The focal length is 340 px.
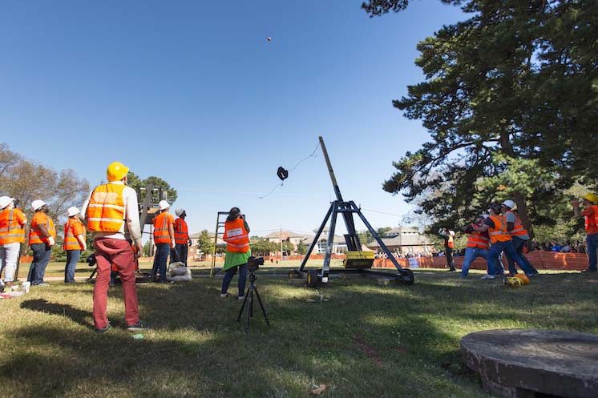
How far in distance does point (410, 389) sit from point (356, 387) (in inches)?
17.1

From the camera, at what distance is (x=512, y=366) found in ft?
7.97

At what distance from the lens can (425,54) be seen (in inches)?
644

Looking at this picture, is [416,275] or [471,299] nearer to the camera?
[471,299]

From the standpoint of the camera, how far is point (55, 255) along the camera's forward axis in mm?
39562

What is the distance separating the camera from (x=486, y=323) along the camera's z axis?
14.8 feet

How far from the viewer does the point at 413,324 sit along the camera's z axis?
460cm

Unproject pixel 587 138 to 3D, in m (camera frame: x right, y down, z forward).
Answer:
(7.28, -1.51, 8.55)

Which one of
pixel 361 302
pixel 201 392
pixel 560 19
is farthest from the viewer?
pixel 560 19

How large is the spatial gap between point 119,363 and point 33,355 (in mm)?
777

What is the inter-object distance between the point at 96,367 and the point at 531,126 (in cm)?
1166

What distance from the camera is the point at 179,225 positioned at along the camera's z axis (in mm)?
9594

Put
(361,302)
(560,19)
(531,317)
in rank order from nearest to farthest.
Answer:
(531,317), (361,302), (560,19)

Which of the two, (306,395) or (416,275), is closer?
(306,395)

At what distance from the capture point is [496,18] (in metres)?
11.2

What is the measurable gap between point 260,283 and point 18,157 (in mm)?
36377

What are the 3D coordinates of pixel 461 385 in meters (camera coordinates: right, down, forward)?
(1.33, 1.52, 2.77)

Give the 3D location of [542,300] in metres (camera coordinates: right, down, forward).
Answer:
(4.03, 1.69, 5.62)

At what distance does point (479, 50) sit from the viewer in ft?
29.9

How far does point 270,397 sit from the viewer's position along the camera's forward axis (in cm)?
243

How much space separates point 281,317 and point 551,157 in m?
11.0

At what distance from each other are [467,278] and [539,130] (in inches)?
189

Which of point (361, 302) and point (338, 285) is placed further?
point (338, 285)
